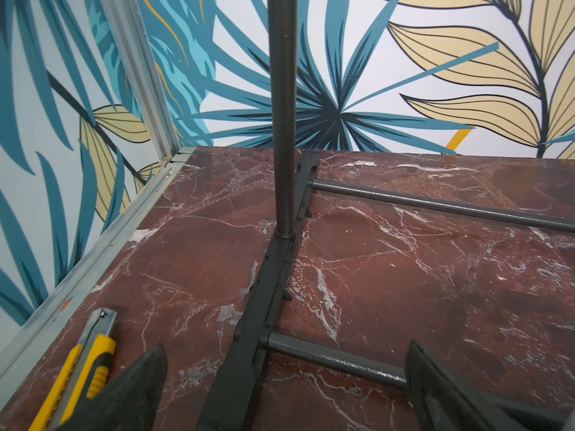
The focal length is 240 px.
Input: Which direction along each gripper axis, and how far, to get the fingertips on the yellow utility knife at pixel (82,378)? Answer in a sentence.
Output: Go 136 mm to the left, 75 mm down and 35 mm forward.
